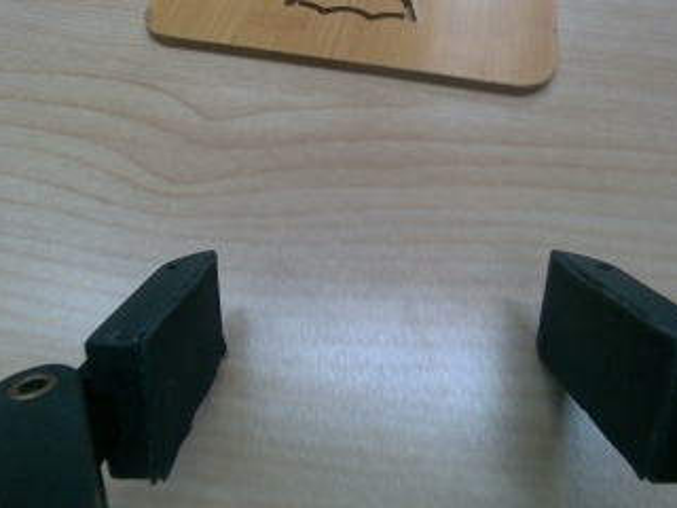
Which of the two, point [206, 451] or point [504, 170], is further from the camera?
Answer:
point [504, 170]
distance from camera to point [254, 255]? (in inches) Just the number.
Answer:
4.6
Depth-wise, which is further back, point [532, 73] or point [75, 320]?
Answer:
point [532, 73]
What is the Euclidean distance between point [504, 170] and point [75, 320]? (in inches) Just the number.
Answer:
4.7
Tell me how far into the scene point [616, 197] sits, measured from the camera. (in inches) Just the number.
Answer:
4.9
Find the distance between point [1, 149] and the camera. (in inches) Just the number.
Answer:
5.3
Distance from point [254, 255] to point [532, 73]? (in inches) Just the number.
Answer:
4.1
